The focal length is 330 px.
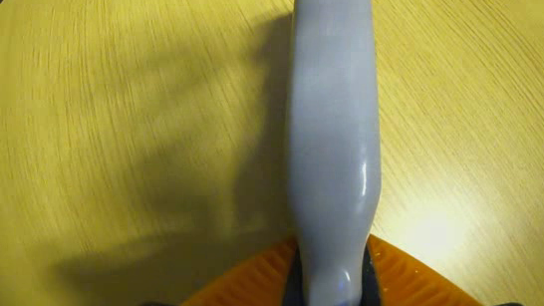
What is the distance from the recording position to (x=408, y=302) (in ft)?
0.299

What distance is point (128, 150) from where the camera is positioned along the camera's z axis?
0.173 meters

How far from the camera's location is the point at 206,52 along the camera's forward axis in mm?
179

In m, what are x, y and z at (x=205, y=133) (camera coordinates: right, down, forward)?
(-0.036, -0.011, 0.169)

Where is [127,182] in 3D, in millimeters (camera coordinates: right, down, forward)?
(-83, 22, 169)

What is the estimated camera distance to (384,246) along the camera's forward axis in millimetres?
128

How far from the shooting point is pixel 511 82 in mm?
149

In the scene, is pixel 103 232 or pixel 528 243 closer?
pixel 528 243

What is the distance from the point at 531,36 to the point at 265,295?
0.780 ft

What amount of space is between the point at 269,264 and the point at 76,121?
157mm

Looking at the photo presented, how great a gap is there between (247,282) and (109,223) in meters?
0.101

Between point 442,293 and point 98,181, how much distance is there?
7.21 inches

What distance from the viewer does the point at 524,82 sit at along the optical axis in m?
0.148

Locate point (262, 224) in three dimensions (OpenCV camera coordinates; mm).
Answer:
(-6, 41, 156)

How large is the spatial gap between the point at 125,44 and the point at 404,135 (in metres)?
0.187

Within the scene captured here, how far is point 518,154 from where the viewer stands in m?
0.142

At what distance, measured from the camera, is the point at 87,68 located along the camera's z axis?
19.0cm

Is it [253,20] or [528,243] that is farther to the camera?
[253,20]

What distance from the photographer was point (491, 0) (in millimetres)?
161

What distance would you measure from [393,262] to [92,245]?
0.165 m
